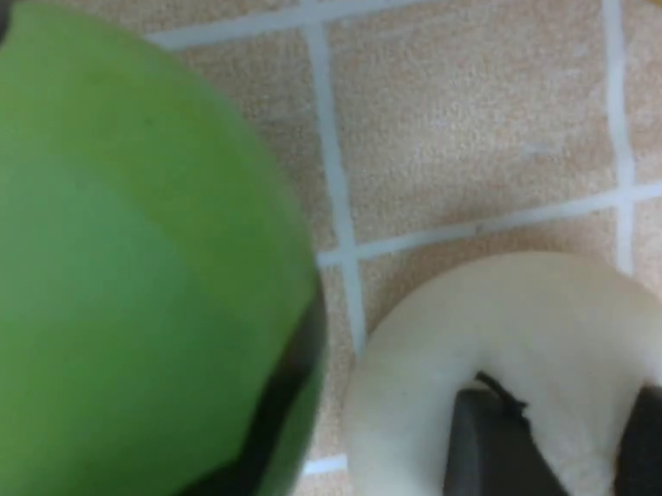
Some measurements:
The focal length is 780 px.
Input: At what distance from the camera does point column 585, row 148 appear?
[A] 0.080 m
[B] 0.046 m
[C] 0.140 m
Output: C
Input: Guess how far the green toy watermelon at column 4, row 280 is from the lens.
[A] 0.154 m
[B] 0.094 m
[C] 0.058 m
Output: C
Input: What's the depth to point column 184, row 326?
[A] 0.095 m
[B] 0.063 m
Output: B
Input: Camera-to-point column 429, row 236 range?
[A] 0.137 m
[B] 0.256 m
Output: A
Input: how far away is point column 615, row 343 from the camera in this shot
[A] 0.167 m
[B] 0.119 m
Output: B
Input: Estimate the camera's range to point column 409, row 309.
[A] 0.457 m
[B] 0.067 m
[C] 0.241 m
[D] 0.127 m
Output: D
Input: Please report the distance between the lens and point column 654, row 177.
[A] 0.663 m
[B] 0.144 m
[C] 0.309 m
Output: B
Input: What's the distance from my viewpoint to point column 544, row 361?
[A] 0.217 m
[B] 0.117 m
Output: B
